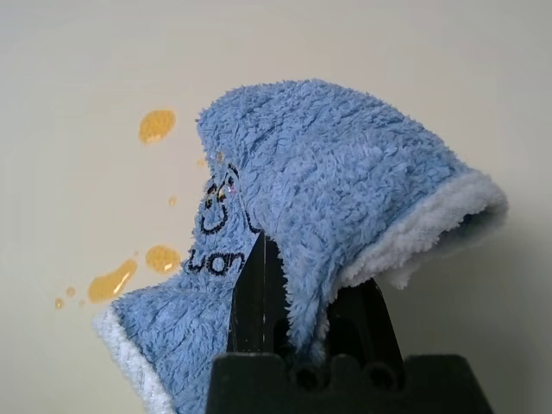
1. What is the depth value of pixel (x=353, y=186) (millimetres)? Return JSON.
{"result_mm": 84}
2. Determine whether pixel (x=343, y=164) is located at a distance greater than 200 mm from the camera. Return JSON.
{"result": false}
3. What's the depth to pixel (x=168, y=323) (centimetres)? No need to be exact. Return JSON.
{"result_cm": 11}
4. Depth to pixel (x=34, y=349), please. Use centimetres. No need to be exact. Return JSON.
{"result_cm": 24}
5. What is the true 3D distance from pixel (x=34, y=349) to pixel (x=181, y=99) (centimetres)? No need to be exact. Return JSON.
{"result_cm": 22}
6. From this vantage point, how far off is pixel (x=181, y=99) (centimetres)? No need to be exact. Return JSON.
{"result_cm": 29}
